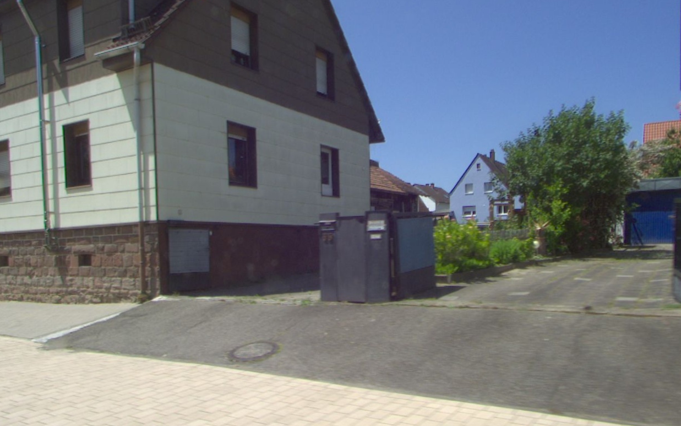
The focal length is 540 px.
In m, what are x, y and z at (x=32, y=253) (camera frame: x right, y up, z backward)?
(-7.98, -1.01, -13.79)

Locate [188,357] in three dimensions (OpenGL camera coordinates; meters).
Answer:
(-2.03, -1.85, -7.05)

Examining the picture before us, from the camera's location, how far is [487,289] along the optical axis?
946 cm

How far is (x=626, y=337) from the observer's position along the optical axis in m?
6.01

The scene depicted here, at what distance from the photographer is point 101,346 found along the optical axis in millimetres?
8064

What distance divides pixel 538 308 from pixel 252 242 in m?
7.95

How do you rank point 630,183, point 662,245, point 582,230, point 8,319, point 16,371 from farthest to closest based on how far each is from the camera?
point 662,245 > point 630,183 > point 582,230 > point 8,319 > point 16,371

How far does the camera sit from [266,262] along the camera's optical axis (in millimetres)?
13948

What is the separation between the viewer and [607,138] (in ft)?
51.3

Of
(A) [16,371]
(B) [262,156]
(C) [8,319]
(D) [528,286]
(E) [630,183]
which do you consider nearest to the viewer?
(A) [16,371]

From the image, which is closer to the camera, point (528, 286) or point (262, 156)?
point (528, 286)

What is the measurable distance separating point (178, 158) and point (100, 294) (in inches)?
141

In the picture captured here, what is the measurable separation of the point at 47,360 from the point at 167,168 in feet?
16.4

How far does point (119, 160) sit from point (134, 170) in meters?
0.57

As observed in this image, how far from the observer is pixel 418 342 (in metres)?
6.62

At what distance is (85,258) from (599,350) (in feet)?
37.2

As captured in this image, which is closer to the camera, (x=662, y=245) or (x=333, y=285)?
(x=333, y=285)

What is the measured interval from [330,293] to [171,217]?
4.27m

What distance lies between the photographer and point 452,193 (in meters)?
68.9

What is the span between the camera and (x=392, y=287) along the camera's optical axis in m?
8.55

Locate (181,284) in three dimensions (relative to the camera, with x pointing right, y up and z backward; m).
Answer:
(-3.42, -1.47, -11.51)

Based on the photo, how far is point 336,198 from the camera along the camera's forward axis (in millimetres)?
16959
